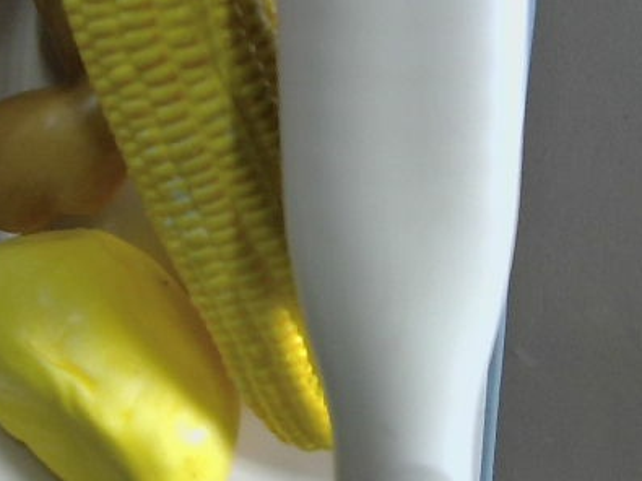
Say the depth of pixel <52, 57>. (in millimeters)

I'd say 228 millimeters.

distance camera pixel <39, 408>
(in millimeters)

204 millimeters.

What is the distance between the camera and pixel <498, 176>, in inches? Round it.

Approximately 4 inches.

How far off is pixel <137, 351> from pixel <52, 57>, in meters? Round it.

That's roughly 0.10 meters.

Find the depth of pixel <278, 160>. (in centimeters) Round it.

14 centimeters.

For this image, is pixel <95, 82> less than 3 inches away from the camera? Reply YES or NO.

NO

